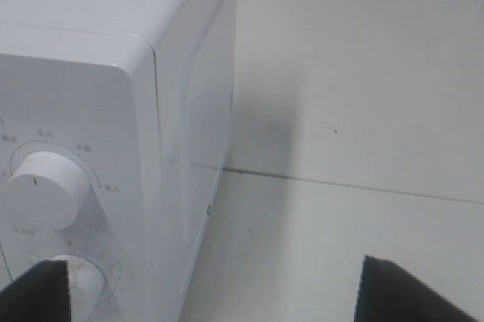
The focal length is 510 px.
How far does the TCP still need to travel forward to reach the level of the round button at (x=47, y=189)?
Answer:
12.8 centimeters
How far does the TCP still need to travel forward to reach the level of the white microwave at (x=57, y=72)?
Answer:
12.8 centimeters
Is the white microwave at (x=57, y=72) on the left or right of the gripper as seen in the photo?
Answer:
Left
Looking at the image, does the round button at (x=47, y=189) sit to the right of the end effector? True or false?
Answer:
False
